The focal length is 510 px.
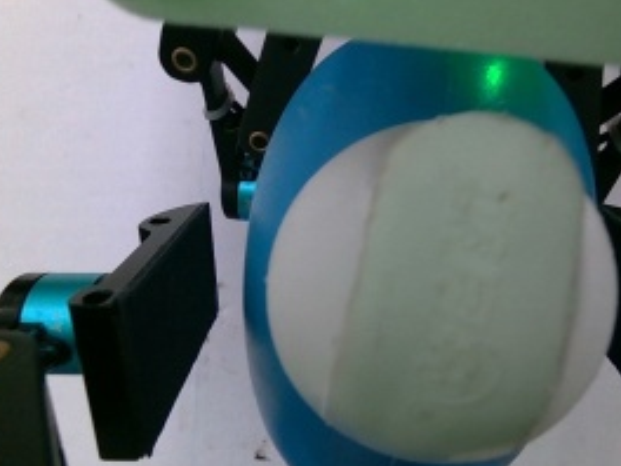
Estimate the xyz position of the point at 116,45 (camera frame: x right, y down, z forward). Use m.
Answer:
(-0.113, -0.110, 0.307)

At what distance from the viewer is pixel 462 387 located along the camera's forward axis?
61mm

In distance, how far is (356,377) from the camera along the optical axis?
5.6 centimetres

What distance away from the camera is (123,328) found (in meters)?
0.075

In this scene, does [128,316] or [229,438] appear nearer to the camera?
[128,316]

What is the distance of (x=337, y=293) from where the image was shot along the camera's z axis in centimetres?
5.5

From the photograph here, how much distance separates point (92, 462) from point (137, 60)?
0.789 ft

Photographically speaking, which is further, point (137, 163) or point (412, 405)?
point (137, 163)

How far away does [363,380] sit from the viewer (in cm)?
5.6

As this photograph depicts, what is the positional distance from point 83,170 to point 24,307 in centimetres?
25.0

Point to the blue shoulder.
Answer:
(262, 269)

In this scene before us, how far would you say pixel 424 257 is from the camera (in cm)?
5.2

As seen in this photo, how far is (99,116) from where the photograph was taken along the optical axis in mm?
309

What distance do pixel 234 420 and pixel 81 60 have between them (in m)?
0.230

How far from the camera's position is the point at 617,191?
268 millimetres

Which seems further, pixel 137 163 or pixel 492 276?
pixel 137 163

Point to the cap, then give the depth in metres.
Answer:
[441, 295], 0.052 metres

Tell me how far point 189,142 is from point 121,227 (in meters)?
0.064

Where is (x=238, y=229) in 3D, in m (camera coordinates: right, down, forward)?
(-0.040, -0.002, 0.298)
